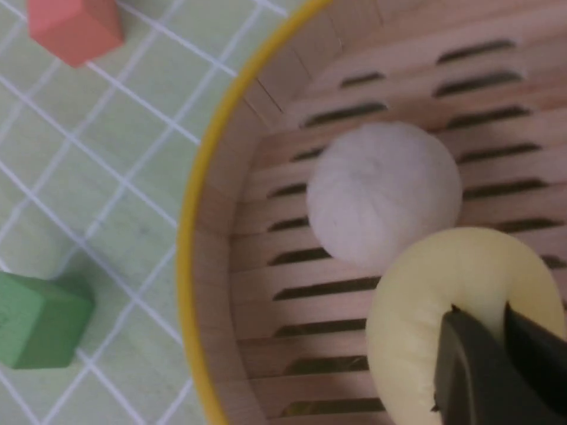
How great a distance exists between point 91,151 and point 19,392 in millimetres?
133

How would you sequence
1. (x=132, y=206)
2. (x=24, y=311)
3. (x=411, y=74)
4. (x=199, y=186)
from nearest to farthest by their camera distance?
1. (x=199, y=186)
2. (x=411, y=74)
3. (x=24, y=311)
4. (x=132, y=206)

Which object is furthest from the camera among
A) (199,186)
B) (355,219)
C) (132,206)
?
(132,206)

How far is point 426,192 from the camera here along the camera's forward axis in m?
0.169

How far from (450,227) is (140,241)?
0.157m

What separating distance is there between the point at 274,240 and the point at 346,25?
0.299 feet

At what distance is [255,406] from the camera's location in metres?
0.192

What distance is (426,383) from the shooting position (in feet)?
0.390

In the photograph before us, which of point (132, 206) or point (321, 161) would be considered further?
point (132, 206)

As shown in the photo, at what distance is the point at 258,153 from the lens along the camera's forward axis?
0.230 metres

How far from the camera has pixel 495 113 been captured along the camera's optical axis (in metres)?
0.205

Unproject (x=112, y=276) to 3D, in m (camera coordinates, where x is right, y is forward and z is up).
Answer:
(-0.087, 0.269, -0.033)

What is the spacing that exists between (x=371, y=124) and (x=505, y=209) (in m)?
0.057

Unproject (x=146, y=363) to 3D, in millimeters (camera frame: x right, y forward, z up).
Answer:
(-65, 250, -71)

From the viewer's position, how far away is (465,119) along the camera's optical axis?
0.209 meters

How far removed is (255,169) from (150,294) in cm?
8.4

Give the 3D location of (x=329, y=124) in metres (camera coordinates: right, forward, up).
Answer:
(0.019, 0.225, 0.037)

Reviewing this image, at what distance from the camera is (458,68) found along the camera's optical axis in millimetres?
214

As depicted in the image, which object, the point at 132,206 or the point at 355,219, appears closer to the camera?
the point at 355,219

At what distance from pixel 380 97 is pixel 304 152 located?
38 millimetres

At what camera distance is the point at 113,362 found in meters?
0.256

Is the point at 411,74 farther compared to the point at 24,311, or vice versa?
the point at 24,311

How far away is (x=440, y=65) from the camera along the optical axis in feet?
0.709
